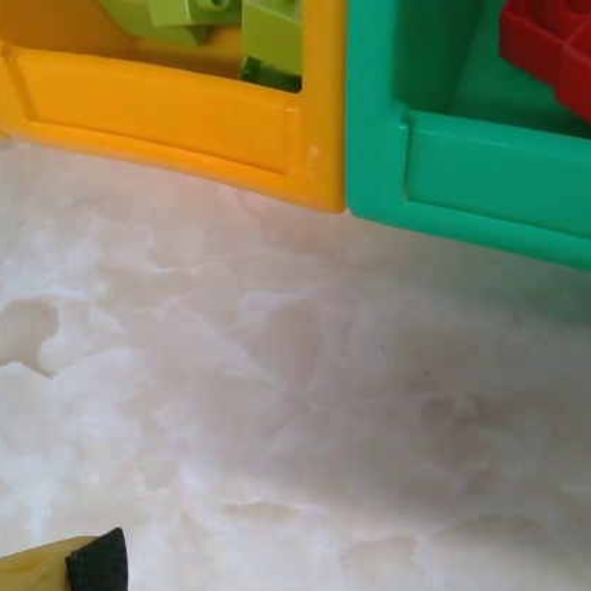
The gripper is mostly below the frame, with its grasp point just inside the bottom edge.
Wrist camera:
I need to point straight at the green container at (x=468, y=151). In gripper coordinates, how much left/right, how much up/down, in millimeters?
right: 23 mm, then up: 58 mm

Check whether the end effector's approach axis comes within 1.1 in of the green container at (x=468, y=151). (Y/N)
N

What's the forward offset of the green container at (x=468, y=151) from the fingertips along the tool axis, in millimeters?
62 mm

